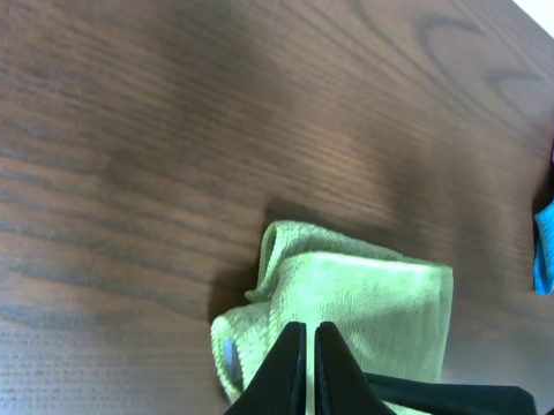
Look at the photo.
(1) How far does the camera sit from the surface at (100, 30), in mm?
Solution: 185 mm
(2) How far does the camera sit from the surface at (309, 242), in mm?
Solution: 204 mm
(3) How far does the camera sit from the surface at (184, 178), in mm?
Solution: 201 mm
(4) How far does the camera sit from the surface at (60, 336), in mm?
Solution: 171 mm
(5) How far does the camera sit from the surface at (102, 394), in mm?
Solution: 178 mm
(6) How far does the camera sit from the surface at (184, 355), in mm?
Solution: 196 mm
